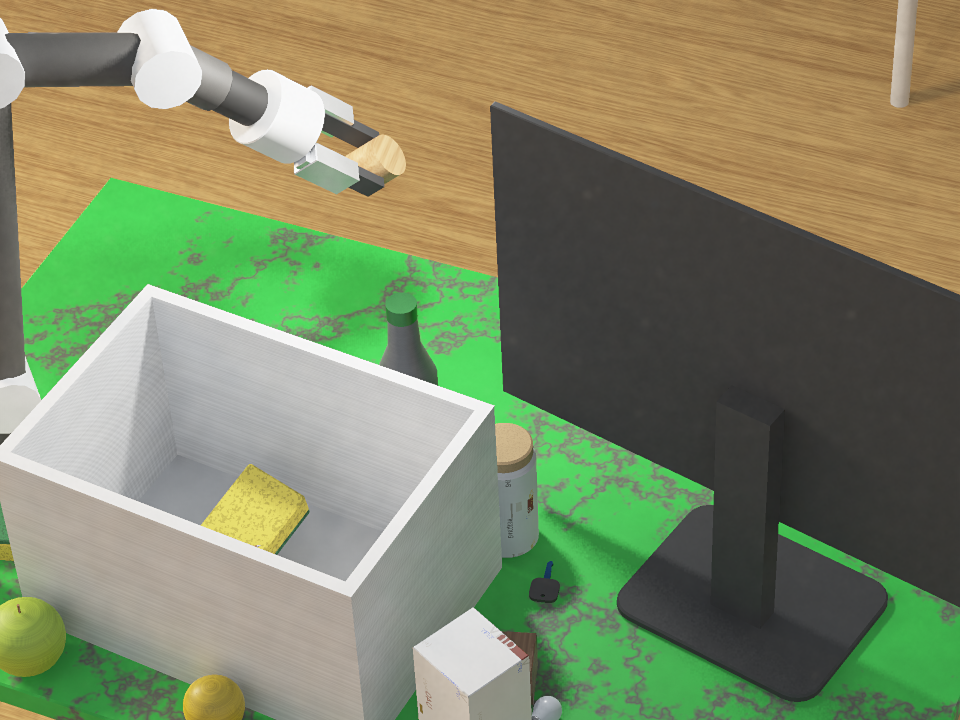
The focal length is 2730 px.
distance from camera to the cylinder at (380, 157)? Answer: About 2.68 m
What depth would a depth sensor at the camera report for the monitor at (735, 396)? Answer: About 2.41 m
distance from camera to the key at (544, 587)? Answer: About 2.62 m
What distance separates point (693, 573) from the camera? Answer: About 2.62 m
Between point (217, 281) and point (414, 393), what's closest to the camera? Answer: Point (414, 393)
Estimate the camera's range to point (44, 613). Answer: About 2.55 m
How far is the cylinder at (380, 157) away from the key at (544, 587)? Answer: About 0.45 m
